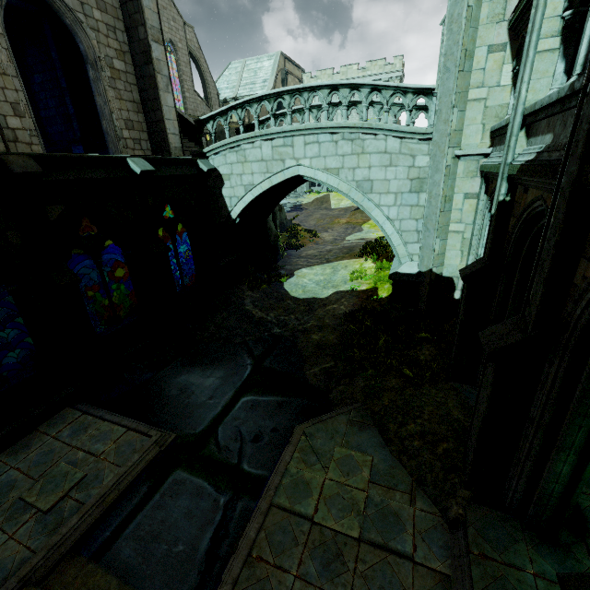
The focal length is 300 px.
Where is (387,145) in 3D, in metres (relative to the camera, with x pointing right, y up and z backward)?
(3.02, 4.89, -9.62)

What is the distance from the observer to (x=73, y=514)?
17.5ft

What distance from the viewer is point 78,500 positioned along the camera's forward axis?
5566 mm

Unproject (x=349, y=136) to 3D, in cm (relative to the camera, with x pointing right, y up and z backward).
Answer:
(185, 533, -995)

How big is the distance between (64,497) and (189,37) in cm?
4458

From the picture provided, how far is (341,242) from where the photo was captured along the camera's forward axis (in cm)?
2328

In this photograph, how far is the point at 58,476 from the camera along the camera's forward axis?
599cm

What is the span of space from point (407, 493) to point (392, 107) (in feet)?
43.0

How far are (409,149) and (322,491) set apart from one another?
973 cm

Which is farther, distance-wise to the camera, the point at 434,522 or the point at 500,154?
the point at 500,154

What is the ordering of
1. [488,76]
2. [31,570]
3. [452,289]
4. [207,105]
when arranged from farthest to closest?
1. [207,105]
2. [452,289]
3. [488,76]
4. [31,570]

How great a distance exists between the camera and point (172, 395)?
858 cm

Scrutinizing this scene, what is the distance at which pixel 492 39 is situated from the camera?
764 cm

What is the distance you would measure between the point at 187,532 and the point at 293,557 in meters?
2.01

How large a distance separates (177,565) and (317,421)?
140 inches

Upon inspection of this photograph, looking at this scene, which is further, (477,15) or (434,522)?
(477,15)

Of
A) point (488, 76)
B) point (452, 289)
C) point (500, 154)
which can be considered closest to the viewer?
point (500, 154)

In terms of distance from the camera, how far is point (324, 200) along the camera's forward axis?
40.8 metres

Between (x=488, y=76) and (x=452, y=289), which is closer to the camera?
(x=488, y=76)

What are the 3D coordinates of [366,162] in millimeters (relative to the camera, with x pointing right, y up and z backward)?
(2435, 4509, -10055)

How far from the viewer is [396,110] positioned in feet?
39.0

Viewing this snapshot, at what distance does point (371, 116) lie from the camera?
138 ft

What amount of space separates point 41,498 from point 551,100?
428 inches
